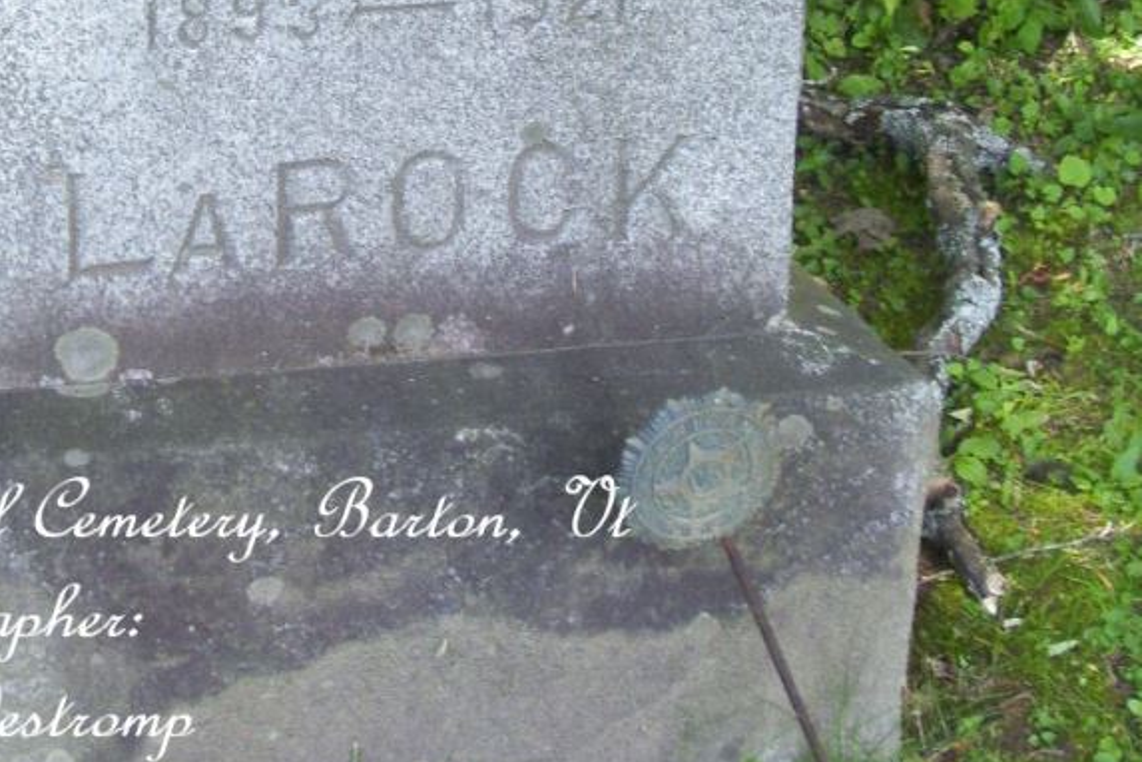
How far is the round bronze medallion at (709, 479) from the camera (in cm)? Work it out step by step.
Opposite edges: (618, 470), (780, 468)
Physical size ~ 18.3 cm
Apparent size = sqrt((780 - 618)**2 + (470 - 468)**2) = 162 px
Focal length ~ 2280 px
Depth = focal length * physical size / apparent size = 2280 * 18.3 / 162 = 257.6 cm
